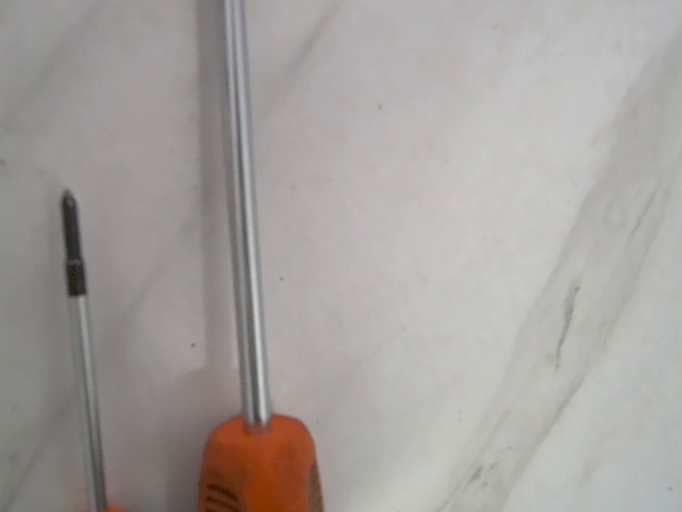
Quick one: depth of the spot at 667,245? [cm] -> roughly 15.8 centimeters
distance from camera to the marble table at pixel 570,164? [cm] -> roughly 13.6 centimeters
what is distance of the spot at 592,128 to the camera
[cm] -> roughly 13.9 centimeters
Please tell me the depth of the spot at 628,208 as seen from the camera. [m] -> roughly 0.148 meters
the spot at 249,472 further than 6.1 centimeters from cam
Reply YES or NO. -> YES
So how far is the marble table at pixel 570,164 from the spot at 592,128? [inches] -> roughly 0.4 inches
